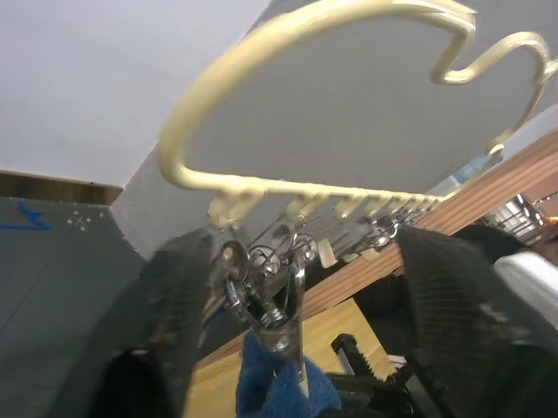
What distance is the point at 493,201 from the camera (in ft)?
1.478

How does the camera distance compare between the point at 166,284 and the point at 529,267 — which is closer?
the point at 166,284

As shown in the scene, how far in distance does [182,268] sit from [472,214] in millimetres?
482

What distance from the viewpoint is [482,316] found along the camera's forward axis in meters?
0.066

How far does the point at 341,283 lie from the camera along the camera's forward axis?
555 mm

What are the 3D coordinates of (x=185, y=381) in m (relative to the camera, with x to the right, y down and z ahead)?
(-0.021, 0.039, 0.075)

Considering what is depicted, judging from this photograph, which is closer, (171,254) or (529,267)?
(171,254)

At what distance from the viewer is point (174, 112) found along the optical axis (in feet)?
0.271

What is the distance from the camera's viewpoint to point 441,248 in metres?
0.084

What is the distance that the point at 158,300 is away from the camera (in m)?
0.068

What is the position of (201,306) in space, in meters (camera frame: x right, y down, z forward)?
(-0.019, 0.024, 0.082)

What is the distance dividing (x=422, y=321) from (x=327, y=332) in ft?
1.536

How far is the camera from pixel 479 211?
1.508ft

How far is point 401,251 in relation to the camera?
100mm

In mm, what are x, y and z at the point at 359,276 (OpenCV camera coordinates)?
(128, 112, 542)

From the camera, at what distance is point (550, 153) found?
16.08 inches

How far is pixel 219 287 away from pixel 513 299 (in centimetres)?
6.9

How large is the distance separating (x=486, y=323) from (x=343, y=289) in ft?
1.676

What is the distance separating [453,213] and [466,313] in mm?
449

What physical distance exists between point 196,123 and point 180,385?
0.057 m
